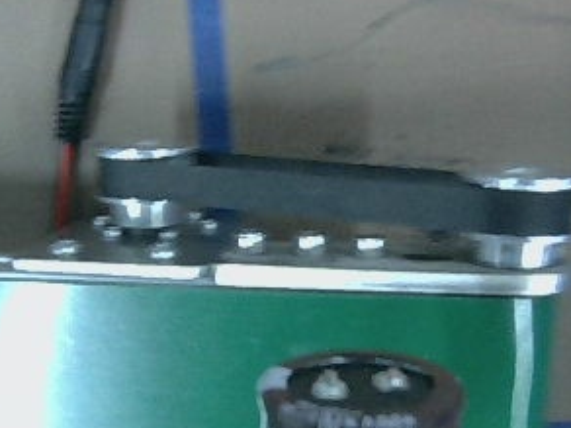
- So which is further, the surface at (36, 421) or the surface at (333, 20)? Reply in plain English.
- It's the surface at (333, 20).
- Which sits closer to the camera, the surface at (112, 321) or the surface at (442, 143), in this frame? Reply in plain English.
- The nearer one is the surface at (112, 321).
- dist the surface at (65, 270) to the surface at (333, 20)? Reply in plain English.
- Just about 4 inches.
